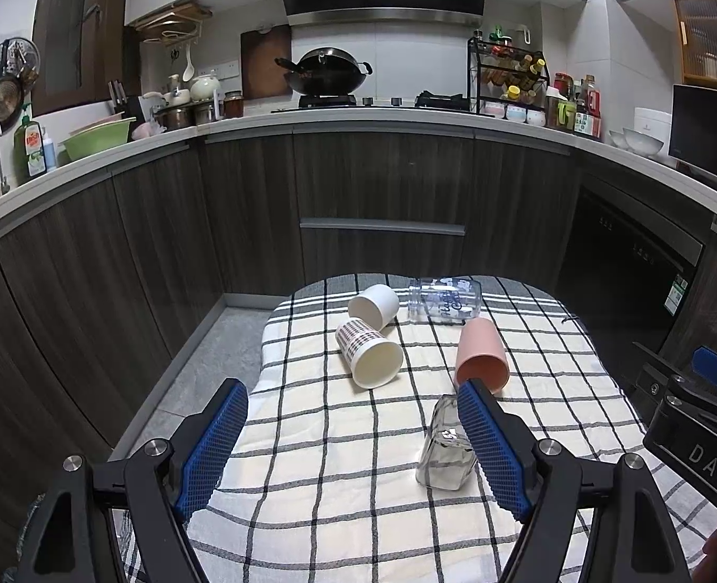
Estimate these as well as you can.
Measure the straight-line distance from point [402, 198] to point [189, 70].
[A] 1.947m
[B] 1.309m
[B]
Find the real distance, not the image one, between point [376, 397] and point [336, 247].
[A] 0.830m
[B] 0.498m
[A]
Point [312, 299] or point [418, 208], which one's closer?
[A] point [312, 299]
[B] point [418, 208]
[A]
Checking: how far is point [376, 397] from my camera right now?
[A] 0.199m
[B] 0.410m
[B]
